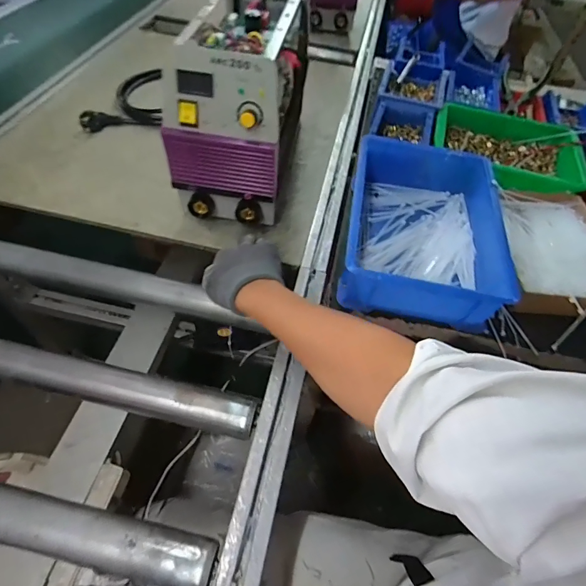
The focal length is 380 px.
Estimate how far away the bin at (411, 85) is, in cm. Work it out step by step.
Opposite edges: (383, 74), (447, 89)
True span ~ 13.5 cm
Span in pixels = sqrt((447 - 383)**2 + (89 - 74)**2) = 66 px
Depth = focal length * true span / span in pixels = 380 * 13.5 / 66 = 77.7 cm
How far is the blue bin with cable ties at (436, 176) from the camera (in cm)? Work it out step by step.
Opposite edges: (428, 146), (428, 321)
True span ~ 26.2 cm
Span in pixels = 321 - 146 = 175 px
Depth = focal length * true span / span in pixels = 380 * 26.2 / 175 = 56.9 cm
